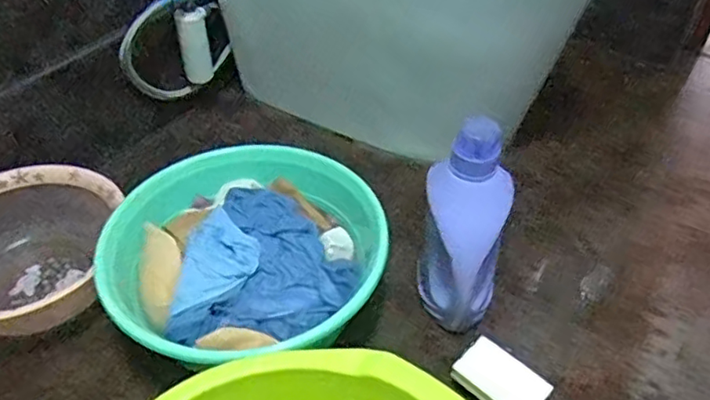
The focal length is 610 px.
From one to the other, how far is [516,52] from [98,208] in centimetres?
74.4

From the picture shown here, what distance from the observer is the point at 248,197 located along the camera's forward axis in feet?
3.101

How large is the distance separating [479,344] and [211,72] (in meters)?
0.743

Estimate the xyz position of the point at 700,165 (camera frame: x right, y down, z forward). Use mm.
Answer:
(699, -69, 1224)

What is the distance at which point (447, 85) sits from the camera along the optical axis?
3.565 ft

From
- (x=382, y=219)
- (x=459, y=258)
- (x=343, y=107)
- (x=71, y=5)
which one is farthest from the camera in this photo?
(x=343, y=107)

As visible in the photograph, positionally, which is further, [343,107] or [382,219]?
[343,107]

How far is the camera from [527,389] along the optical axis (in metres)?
0.770

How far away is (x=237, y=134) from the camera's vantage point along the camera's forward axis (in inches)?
50.33

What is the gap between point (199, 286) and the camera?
81.0cm

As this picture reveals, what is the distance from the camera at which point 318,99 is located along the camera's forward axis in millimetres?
1213

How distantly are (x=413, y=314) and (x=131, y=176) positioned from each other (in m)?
0.597

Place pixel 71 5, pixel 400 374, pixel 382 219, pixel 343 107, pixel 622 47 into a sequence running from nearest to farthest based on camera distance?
pixel 400 374, pixel 382 219, pixel 71 5, pixel 343 107, pixel 622 47

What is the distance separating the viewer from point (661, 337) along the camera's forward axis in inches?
34.91

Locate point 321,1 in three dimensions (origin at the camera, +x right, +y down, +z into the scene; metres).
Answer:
(-0.056, -0.332, 1.016)

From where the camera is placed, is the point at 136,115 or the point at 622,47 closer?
the point at 136,115

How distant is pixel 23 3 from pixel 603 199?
1029mm

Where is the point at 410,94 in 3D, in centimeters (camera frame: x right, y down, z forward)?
(10.2, -19.5, 111.9)

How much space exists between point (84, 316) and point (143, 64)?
1.560 ft

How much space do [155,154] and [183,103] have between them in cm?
11.5

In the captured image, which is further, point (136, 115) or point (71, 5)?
point (136, 115)

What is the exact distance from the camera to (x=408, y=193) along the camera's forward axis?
3.670 feet

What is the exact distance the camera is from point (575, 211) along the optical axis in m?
1.091
